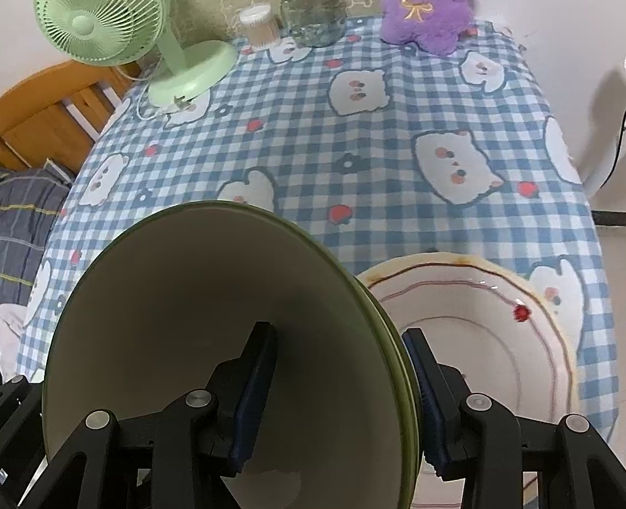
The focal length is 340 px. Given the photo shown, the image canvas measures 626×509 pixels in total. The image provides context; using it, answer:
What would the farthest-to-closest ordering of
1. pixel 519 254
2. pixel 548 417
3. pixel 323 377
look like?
pixel 519 254 → pixel 548 417 → pixel 323 377

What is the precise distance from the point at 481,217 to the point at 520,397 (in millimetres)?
168

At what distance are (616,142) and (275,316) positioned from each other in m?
0.70

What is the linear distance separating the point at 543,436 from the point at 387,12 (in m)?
0.52

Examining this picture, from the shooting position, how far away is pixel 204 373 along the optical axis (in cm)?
12.6

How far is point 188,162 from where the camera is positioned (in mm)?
410

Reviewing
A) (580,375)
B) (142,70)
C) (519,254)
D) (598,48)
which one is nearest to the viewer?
(580,375)

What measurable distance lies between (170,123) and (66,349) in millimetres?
447

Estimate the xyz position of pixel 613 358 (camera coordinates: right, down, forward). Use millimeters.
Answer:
(259, 93, 203)

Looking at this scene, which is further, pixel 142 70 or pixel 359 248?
pixel 142 70

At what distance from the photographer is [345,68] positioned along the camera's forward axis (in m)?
0.43

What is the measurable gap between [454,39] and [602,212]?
3.095 ft

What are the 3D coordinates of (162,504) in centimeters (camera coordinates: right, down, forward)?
(-2.9, 4.7, 4.7)

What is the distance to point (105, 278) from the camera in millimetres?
108

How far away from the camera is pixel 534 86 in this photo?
1.120 feet

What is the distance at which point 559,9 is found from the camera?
0.36 m

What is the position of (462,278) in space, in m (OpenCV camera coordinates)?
(0.104, 0.017, 0.223)

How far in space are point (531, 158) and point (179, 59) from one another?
540 mm

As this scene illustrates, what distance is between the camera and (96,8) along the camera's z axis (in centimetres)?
27.3

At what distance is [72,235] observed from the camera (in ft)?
1.33

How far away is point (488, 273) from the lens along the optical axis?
21.7cm

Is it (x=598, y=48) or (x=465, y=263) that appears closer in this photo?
(x=465, y=263)

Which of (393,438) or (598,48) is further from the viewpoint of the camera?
(598,48)
